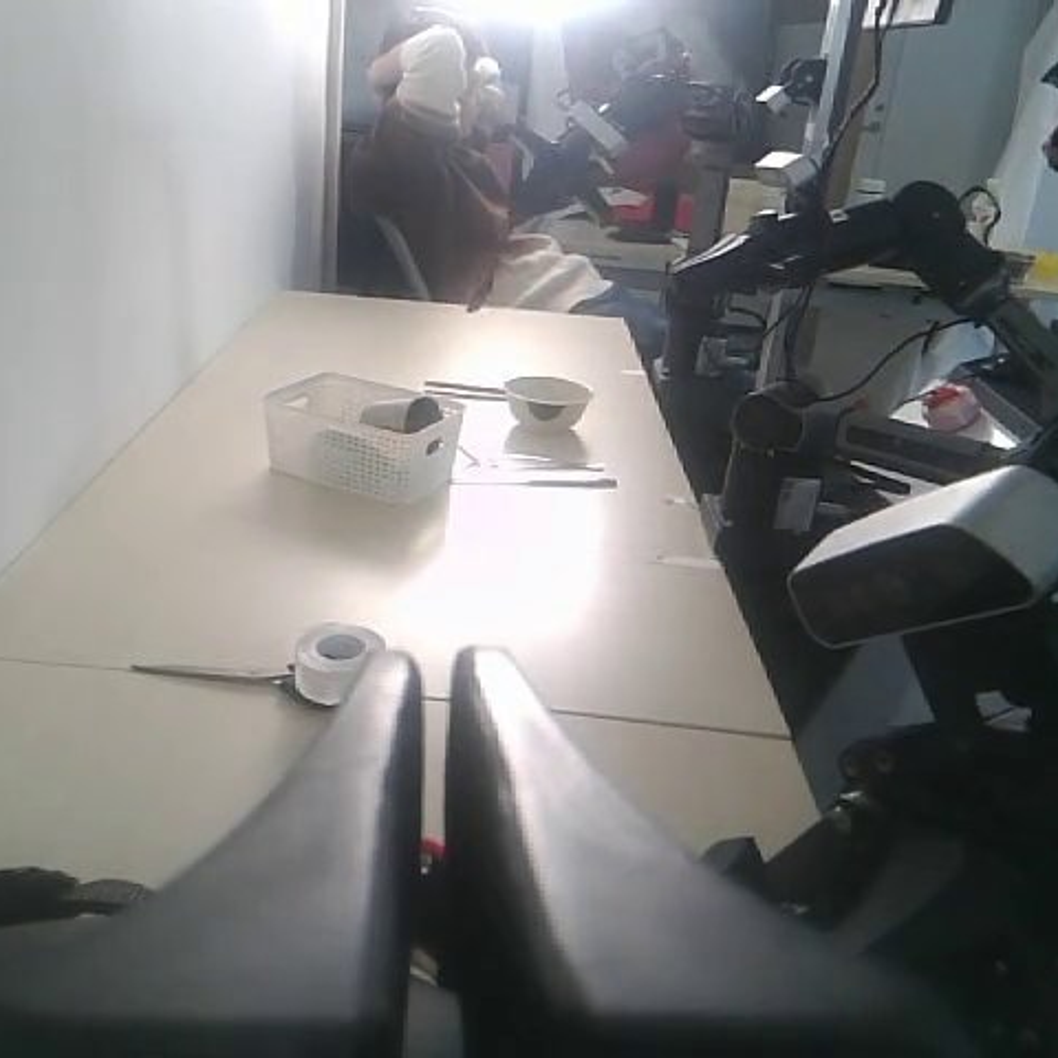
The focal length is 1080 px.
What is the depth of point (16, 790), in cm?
65.1
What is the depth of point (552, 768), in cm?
9.0
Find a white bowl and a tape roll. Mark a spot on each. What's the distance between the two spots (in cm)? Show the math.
White bowl: at (549, 406), depth ≈ 127.4 cm
Tape roll: at (329, 655), depth ≈ 77.2 cm
Gap across the image ≈ 29.7 cm
Depth gap = 127.4 − 77.2 = 50.2 cm
Total distance = √(gap across the image² + depth gap²) = √(29.7² + 50.2²) = 58.3 cm
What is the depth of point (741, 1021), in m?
0.05
